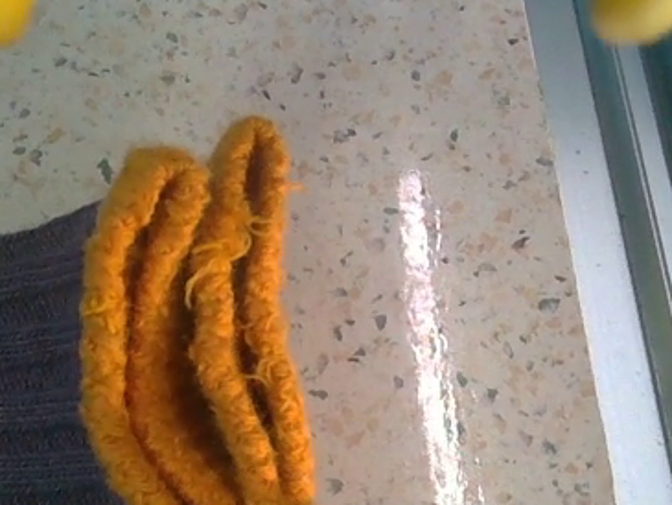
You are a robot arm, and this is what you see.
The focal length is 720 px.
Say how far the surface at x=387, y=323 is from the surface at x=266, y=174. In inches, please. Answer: About 2.7 inches.
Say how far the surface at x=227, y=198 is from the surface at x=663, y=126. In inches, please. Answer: About 5.5 inches.
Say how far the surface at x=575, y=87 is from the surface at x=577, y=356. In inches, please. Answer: About 2.6 inches.
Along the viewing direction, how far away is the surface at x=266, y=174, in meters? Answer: About 0.081 meters.
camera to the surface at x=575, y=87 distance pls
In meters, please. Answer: About 0.178 meters.
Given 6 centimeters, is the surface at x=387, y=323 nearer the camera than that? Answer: Nope.
